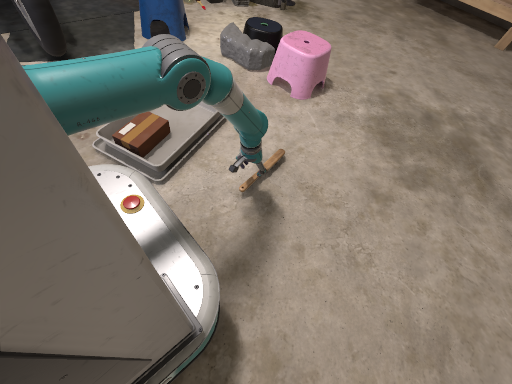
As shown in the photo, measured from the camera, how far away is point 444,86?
150.8 centimetres

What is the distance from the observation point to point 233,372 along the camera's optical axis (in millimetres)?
593

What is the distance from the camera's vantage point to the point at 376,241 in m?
0.844

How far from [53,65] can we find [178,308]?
298 millimetres

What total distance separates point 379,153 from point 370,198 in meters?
0.267

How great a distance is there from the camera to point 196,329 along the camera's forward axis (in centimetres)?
41.5

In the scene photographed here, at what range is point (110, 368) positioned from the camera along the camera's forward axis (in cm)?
22.1

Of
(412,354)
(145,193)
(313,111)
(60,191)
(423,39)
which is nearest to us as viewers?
(60,191)

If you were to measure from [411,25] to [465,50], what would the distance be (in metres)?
0.444

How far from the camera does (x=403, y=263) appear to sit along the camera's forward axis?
2.661ft

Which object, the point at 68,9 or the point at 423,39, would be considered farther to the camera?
the point at 423,39

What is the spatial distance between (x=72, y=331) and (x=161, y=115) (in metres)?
1.038

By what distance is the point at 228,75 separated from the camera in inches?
17.03

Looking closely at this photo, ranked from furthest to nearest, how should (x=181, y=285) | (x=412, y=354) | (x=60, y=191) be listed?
(x=412, y=354)
(x=181, y=285)
(x=60, y=191)

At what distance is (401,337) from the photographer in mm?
685

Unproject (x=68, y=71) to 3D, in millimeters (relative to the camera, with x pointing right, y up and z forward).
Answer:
(-209, 134, 279)

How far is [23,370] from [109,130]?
95.2cm

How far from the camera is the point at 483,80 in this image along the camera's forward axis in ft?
5.313

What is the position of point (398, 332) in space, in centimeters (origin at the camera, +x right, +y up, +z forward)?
(39.4, -38.9, 69.1)

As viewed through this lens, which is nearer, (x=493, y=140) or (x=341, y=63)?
(x=493, y=140)

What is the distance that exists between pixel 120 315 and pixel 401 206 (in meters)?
1.010

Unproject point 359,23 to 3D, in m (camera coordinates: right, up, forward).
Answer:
(0.781, 1.272, 1.885)

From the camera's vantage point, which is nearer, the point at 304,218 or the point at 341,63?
the point at 304,218
